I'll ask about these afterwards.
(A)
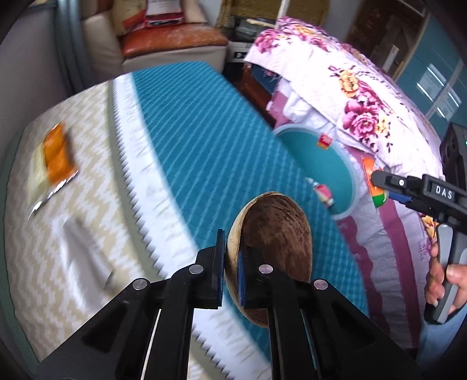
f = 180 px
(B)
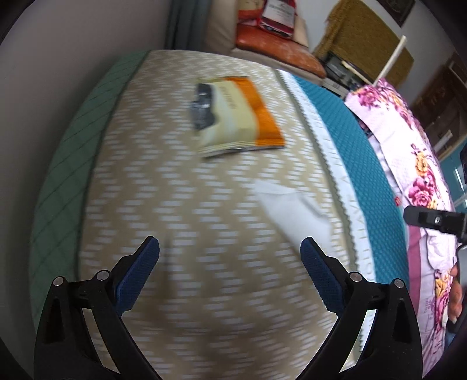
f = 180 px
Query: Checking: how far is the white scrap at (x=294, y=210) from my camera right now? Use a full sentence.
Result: The white scrap at (x=294, y=210) sits 18.2 cm from the camera.
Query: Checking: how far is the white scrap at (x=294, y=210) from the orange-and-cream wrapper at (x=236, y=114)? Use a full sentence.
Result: The direct distance between the white scrap at (x=294, y=210) and the orange-and-cream wrapper at (x=236, y=114) works out to 12.1 cm.
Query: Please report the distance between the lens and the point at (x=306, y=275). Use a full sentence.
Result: The point at (x=306, y=275) sits 15.1 cm from the camera.
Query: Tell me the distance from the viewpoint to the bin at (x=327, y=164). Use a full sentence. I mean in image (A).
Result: The distance from the camera to the bin at (x=327, y=164) comes out to 42.0 cm.
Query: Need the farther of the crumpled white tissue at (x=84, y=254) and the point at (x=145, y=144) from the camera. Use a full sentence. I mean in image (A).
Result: When the crumpled white tissue at (x=84, y=254) and the point at (x=145, y=144) are compared by camera distance, the farther is the point at (x=145, y=144).
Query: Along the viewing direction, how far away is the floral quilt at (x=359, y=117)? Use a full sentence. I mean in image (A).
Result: The estimated depth of the floral quilt at (x=359, y=117) from the camera is 35.9 cm.
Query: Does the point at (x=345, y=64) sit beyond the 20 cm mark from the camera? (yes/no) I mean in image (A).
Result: yes
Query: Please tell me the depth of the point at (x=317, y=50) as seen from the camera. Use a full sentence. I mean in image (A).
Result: Along the camera's viewing axis, the point at (x=317, y=50) is 43.6 cm out.
